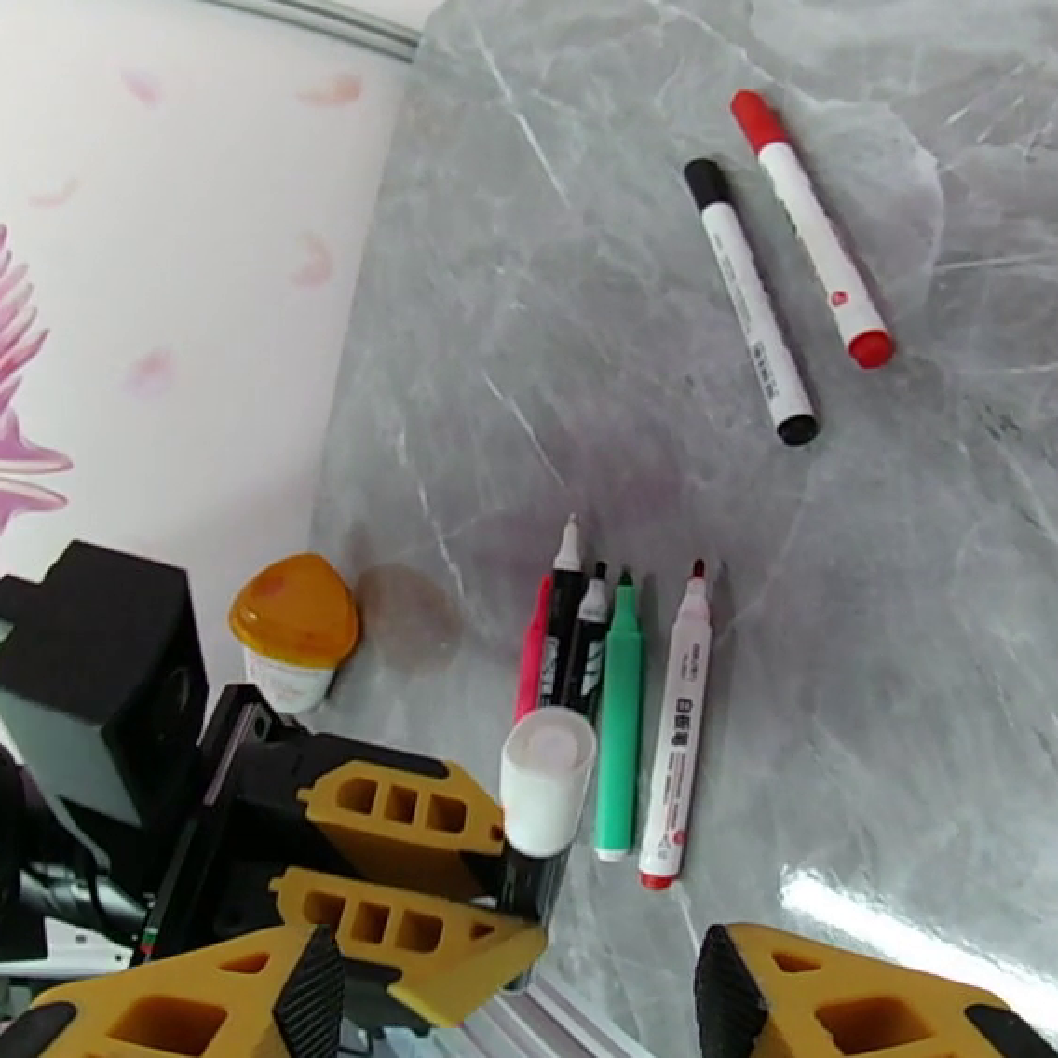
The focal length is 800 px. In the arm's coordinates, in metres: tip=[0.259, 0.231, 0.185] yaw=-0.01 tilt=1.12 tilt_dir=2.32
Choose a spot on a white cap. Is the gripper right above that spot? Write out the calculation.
White cap: pixel (542, 803)
Where the gripper would land: (1018, 812)
Gap right in the picture ~ -0.042 m
Gap up in the picture ~ 0.018 m
Picture right, in the arm's axes = (cos(yaw), sin(yaw)) = (cos(-0.01), sin(-0.01)) = (1.000, -0.010)
Picture up, in the arm's axes = (-sin(yaw), cos(yaw)) = (0.010, 1.000)
Move = gap right * picture right + gap up * picture up = -0.042 * (1.000, -0.010) + 0.018 * (0.010, 1.000) = (-0.042, 0.018) m
Goal = tip + move = (0.259, 0.231) + (-0.042, 0.018) = (0.217, 0.249) m
Length of the move = sqrt((-0.042)**2 + 0.018**2) = 0.046 m
Lined up (within 0.02 m)? 0.046 >= 0.02, so no
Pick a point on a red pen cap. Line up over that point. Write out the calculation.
Red pen cap: pixel (755, 116)
Where the gripper would land: (1018, 812)
Gap right in the picture ~ -0.046 m
Gap up in the picture ~ 0.275 m
Picture right, in the arm's axes = (cos(yaw), sin(yaw)) = (cos(-0.01), sin(-0.01)) = (1.000, -0.010)
Picture up, in the arm's axes = (-sin(yaw), cos(yaw)) = (0.010, 1.000)
Move = gap right * picture right + gap up * picture up = -0.046 * (1.000, -0.010) + 0.275 * (0.010, 1.000) = (-0.043, 0.275) m
Goal = tip + move = (0.259, 0.231) + (-0.043, 0.275) = (0.216, 0.506) m
Length of the move = sqrt((-0.043)**2 + 0.275**2) = 0.278 m
Lined up before the move (within 0.02 m)? 0.278 >= 0.02, so no
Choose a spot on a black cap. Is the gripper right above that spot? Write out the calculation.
Black cap: pixel (703, 174)
Where the gripper would land: (1018, 812)
Gap right in the picture ~ -0.083 m
Gap up in the picture ~ 0.264 m
Picture right, in the arm's axes = (cos(yaw), sin(yaw)) = (cos(-0.01), sin(-0.01)) = (1.000, -0.010)
Picture up, in the arm's axes = (-sin(yaw), cos(yaw)) = (0.010, 1.000)
Move = gap right * picture right + gap up * picture up = -0.083 * (1.000, -0.010) + 0.264 * (0.010, 1.000) = (-0.080, 0.265) m
Goal = tip + move = (0.259, 0.231) + (-0.080, 0.265) = (0.179, 0.496) m
Length of the move = sqrt((-0.080)**2 + 0.265**2) = 0.277 m
Lined up (within 0.02 m)? 0.277 >= 0.02, so no
